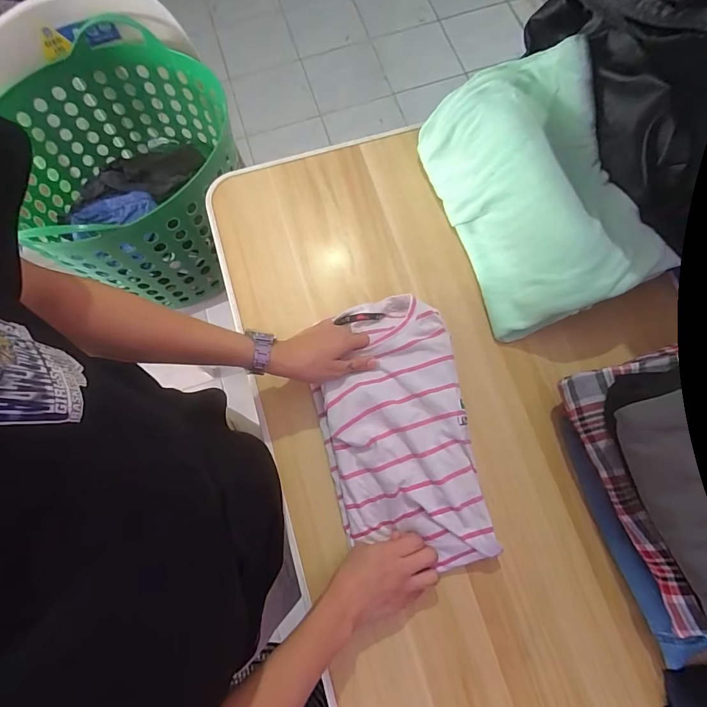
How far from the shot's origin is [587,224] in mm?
437

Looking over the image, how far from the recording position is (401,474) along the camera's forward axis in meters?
0.437

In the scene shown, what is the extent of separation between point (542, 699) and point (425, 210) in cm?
59.1

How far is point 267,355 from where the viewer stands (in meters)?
0.411

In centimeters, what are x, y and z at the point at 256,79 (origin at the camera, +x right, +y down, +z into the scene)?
(-36.9, -104.6, 152.0)

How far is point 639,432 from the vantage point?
1.174ft

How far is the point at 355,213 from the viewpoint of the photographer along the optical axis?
0.564 m

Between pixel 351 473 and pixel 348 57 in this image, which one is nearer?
pixel 351 473

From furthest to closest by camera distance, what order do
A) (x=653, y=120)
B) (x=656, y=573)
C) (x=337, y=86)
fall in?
(x=337, y=86) → (x=653, y=120) → (x=656, y=573)

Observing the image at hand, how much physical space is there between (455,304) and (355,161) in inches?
10.01

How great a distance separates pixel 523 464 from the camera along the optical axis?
1.613 feet

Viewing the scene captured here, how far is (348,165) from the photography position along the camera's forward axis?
57.5 cm

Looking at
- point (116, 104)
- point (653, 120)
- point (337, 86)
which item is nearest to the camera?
point (653, 120)

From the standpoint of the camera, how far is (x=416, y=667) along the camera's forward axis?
432mm

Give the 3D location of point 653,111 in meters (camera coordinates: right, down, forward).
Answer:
(0.331, -0.267, 0.439)

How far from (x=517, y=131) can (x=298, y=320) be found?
0.349 m

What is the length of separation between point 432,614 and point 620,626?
0.663 ft

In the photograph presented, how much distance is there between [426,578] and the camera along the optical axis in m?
0.414

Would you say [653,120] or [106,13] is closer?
[653,120]

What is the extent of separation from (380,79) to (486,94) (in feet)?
3.904

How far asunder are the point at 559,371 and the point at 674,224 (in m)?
0.205

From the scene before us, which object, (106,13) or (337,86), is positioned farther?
(337,86)

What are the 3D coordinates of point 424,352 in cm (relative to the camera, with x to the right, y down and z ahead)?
(8.4, -0.1, 47.2)
